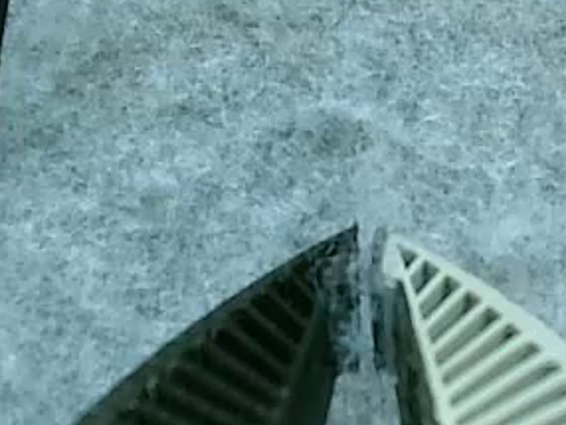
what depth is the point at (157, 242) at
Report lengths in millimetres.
I'd say 142 millimetres.

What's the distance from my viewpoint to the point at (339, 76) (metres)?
Its depth is about 0.137 metres.

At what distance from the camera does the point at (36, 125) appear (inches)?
Maybe 5.7 inches.

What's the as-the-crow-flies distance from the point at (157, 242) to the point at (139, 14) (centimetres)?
I'd say 3.5 centimetres.

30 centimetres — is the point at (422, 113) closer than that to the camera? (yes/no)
yes

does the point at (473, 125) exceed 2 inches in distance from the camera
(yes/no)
yes

